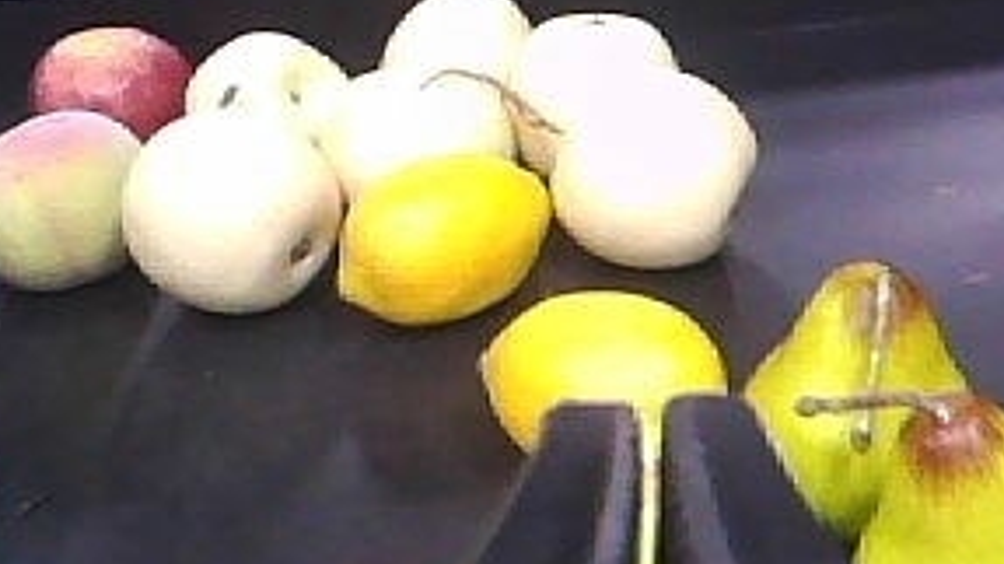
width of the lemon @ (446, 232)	0.079 meters
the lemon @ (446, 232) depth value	0.660 meters
